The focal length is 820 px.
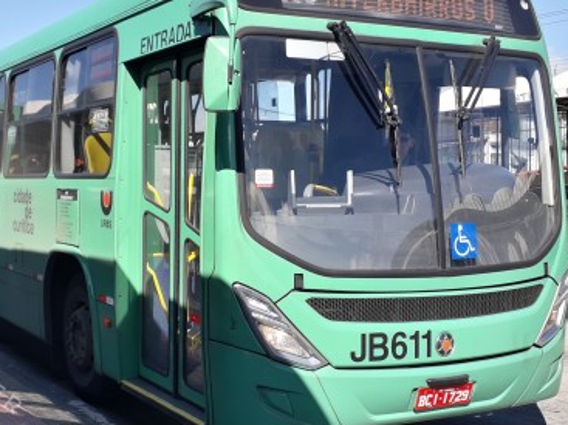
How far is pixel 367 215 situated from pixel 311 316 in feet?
2.22

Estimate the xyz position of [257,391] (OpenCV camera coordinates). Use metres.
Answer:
(-0.14, 0.96, 4.39)

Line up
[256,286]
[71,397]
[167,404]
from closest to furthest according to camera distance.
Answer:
[256,286] < [167,404] < [71,397]

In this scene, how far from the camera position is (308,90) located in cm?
463

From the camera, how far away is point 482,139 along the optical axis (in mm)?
5068

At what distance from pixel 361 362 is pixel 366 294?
362 mm

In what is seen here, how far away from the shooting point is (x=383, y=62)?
4801 millimetres

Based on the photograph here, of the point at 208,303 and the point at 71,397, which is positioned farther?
the point at 71,397

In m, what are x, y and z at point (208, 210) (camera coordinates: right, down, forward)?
(-0.43, -0.01, 4.58)

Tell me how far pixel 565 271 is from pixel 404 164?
52.6 inches

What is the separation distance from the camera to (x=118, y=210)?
561 centimetres

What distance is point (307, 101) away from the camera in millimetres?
4622

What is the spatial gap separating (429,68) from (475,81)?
0.35 meters

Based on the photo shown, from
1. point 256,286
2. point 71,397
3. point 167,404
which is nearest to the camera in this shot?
point 256,286

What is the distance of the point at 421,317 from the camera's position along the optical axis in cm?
458

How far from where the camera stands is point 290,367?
14.0ft

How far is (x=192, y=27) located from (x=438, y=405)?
2.61 m

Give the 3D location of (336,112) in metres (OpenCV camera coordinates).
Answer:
(0.30, -0.57, 4.69)

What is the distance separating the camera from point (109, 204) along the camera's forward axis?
573 centimetres

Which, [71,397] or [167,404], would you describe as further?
[71,397]

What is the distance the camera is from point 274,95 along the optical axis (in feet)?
15.1

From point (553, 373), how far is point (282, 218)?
6.63 ft
